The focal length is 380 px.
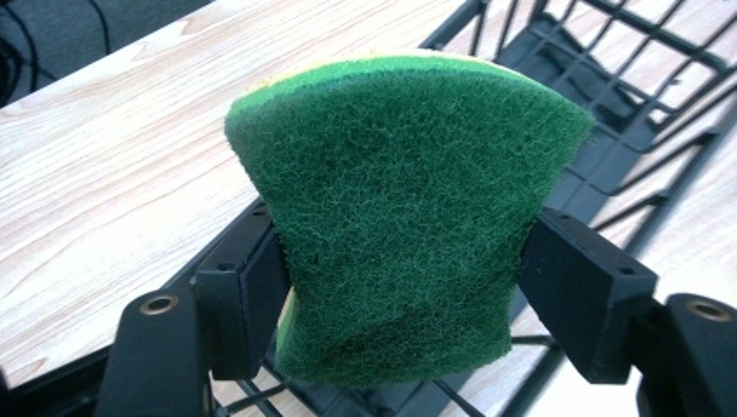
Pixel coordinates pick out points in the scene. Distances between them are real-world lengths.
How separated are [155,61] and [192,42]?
0.029 m

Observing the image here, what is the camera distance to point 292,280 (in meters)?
0.087

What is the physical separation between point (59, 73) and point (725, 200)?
1446 mm

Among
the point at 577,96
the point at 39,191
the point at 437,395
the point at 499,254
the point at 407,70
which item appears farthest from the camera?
the point at 39,191

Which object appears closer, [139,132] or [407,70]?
[407,70]

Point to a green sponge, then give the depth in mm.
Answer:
(395,216), 79 mm

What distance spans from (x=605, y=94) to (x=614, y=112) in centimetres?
1.0

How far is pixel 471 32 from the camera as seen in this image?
260mm

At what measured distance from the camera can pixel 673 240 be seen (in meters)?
0.201

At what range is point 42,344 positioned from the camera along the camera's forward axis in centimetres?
20.1

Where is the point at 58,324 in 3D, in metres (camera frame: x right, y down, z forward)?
(-0.169, 0.064, 0.205)

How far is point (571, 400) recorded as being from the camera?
0.178 meters

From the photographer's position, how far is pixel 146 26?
1127 mm

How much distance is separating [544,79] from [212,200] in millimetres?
200

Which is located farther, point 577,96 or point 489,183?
point 577,96

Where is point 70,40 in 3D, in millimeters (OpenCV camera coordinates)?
(-891, -503, 1122)

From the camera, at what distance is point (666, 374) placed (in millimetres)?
61

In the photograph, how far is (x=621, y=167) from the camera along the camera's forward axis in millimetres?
201
